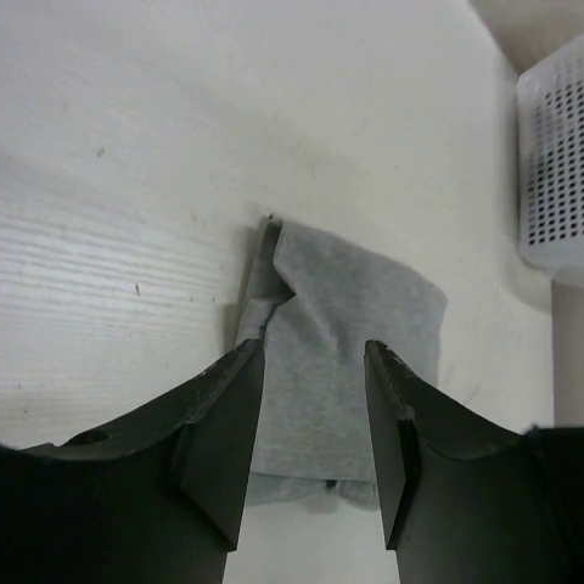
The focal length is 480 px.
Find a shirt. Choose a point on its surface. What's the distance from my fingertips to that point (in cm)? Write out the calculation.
Where the fingertips would meet: at (311, 351), depth: about 14.9 cm
Shirt: at (348, 316), depth: about 30.5 cm
Forward = object depth - fingertip depth = 30.5 - 14.9 = 15.6 cm
Right of the fingertips: about 1.9 cm
Down from the fingertips: about -0.5 cm
Straight-line distance = sqrt(forward^2 + right^2 + down^2) = sqrt(15.6^2 + 1.9^2 + (-0.5)^2) = 15.7 cm
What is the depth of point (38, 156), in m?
0.196
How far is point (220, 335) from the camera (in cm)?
26.2
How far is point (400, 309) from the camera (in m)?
0.333
